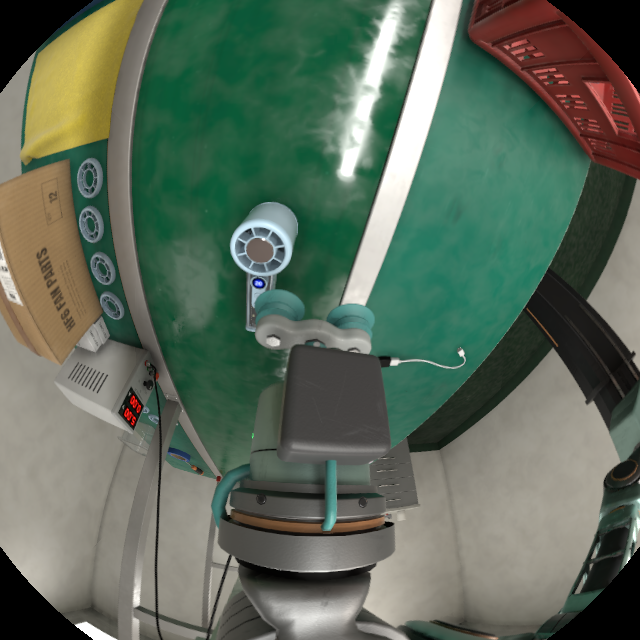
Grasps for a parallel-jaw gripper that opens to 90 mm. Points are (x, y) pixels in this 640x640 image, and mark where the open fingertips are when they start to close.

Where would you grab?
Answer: [[233, 220], [299, 257]]

